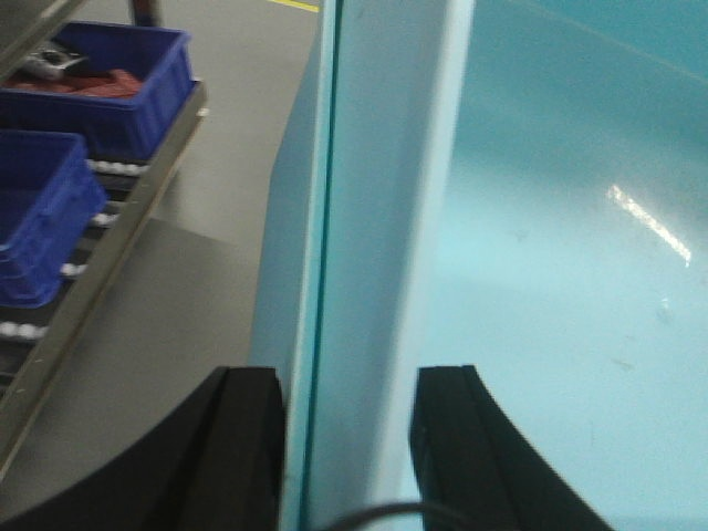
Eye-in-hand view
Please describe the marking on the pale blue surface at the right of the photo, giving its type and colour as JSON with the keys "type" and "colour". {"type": "short diagonal streak", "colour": "white"}
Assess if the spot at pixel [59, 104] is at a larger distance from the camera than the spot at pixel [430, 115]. Yes.
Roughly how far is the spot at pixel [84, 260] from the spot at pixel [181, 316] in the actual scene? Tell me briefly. roughly 37.6 cm
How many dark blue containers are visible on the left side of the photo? Two containers
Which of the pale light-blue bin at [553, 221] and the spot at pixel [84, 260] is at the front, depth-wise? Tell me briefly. The pale light-blue bin at [553, 221], it seems.
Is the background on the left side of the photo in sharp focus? No, the background on the left appears soft and somewhat blurred.
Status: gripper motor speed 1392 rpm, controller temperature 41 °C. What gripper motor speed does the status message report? 1392 rpm
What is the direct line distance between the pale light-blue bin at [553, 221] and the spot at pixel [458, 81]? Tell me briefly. 15.2 cm
